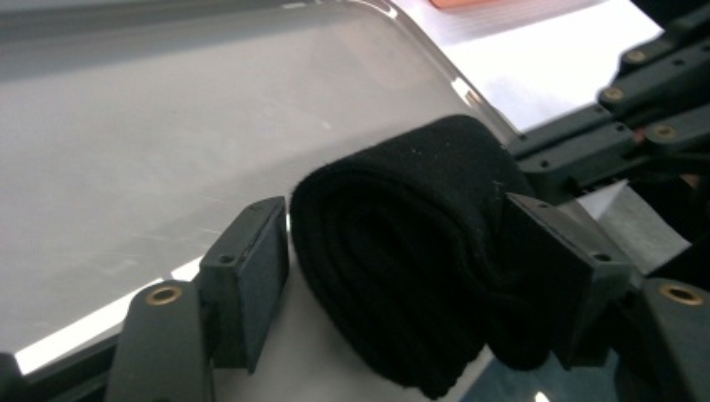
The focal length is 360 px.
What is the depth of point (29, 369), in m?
0.078
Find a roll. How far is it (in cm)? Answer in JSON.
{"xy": [411, 252], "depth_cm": 8.0}
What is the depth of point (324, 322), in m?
0.105
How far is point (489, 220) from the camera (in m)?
0.090
